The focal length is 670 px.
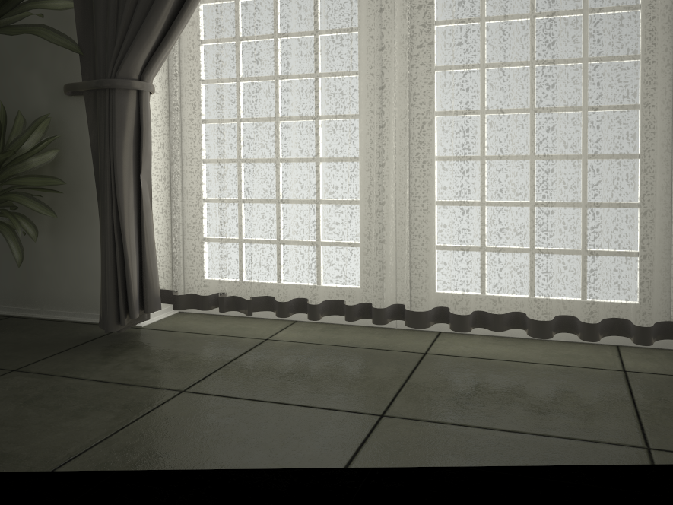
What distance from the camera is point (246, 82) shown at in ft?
7.89

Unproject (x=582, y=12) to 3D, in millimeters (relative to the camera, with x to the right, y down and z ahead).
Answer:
(761, -741, 2037)

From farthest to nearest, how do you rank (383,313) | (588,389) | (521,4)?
(383,313) → (521,4) → (588,389)

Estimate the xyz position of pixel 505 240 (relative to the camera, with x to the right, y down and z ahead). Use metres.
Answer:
(0.54, -0.04, 2.17)

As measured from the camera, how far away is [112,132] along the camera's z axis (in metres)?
2.27

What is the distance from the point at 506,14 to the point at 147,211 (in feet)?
4.57

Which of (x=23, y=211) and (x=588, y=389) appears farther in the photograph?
(x=23, y=211)

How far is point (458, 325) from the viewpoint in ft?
7.24

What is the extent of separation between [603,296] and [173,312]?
1.74 metres

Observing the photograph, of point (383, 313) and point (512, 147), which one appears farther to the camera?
point (383, 313)

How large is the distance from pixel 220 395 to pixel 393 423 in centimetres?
51

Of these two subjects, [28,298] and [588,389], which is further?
[28,298]

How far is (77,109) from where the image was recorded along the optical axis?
2.70m

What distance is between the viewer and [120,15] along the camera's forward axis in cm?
226

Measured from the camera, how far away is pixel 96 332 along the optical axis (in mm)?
2611

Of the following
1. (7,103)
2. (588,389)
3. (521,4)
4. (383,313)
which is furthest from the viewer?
(7,103)

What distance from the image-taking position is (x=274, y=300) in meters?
2.49

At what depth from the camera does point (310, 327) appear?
2.68 meters

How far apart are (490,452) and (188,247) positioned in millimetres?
1413

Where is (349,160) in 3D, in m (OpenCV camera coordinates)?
(0.04, -0.31, 2.28)

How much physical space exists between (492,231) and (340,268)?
0.56 metres

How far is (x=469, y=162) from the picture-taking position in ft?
6.98

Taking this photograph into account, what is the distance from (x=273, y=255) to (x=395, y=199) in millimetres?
504
